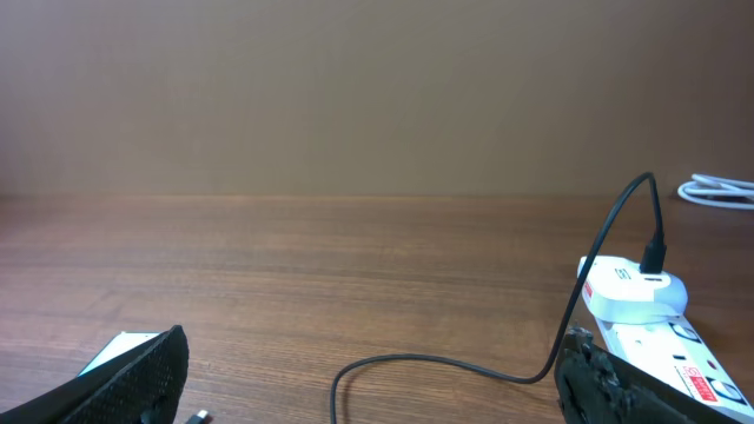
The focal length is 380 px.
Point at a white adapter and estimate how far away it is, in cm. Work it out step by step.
Position in the image: (629, 296)
Opposite edges: (625, 323), (642, 274)
Span in the image = √((642 - 625)² + (323 - 274)²) = 52 px
True span ≈ 4.2 cm
Depth = focal length · true span / span in the image = 380 · 4.2 / 52 = 30.7 cm
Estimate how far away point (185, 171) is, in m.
0.703
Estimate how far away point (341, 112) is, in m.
0.602
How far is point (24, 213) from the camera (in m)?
0.709
